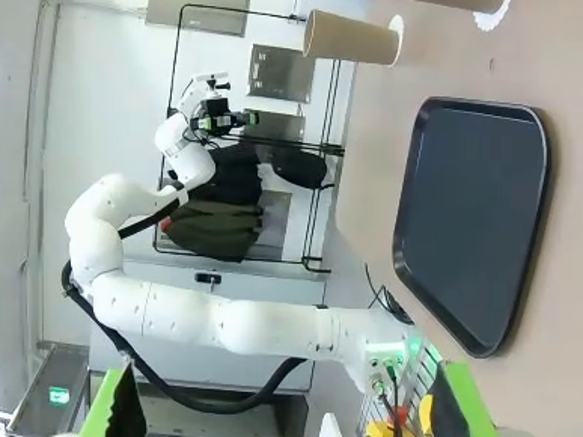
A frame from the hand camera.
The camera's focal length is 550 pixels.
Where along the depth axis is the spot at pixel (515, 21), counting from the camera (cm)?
around 54.0cm
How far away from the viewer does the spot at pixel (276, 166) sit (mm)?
around 4255mm
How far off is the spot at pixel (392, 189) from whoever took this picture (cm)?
around 89.7cm
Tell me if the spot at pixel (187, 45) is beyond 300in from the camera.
no
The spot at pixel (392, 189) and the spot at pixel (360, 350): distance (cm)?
around 34.8cm
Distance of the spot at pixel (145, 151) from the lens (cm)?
around 430.3cm
